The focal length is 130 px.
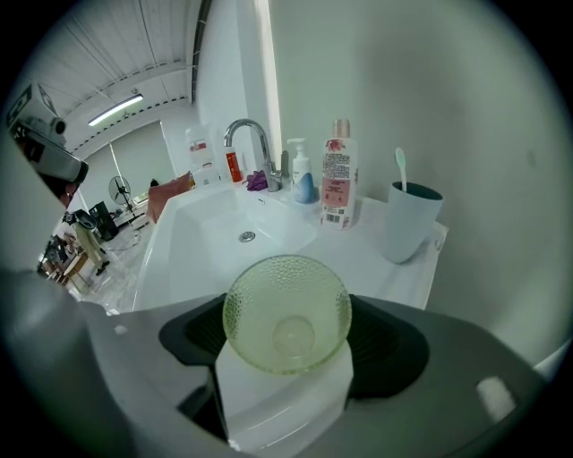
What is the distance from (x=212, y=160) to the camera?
135.5 centimetres

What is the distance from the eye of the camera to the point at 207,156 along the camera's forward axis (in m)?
1.288

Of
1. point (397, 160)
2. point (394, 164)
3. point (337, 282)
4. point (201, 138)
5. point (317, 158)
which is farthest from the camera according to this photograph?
point (201, 138)

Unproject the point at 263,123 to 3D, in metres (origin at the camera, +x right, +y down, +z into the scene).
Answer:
(-0.114, -0.539, 0.593)

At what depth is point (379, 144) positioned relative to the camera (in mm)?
306

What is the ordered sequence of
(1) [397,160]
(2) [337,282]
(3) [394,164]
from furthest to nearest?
(3) [394,164]
(1) [397,160]
(2) [337,282]

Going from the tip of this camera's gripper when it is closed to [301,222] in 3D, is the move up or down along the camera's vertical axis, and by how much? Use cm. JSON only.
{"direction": "up", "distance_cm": 6.8}

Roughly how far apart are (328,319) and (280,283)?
4.6 cm

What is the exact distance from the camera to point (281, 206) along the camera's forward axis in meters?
0.411

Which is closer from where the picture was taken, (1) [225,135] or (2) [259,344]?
(2) [259,344]

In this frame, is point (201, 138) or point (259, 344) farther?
point (201, 138)

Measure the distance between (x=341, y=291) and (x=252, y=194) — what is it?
0.530 metres

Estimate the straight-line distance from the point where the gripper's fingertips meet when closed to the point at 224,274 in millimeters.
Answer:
339

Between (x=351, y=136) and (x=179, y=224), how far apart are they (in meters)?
0.701

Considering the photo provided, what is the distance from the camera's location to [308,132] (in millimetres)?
498

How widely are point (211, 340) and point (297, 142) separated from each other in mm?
368

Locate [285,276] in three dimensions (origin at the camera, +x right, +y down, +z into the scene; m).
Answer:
(0.000, 0.039, 0.104)

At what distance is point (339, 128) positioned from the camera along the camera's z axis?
0.626 feet

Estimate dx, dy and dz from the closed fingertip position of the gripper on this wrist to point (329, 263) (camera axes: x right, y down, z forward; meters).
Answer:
(0.084, 0.011, 0.125)

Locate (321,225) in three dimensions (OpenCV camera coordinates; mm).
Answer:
(85, -5, 312)

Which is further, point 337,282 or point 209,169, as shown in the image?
point 209,169

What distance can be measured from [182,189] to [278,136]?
1535 millimetres

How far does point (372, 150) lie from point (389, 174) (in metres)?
0.088

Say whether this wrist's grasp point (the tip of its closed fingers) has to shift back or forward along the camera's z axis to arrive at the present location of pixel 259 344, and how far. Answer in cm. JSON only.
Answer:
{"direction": "back", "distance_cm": 2.2}

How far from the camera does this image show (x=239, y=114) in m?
0.592

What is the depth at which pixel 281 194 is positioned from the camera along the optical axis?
0.476m

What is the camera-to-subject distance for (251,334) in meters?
0.086
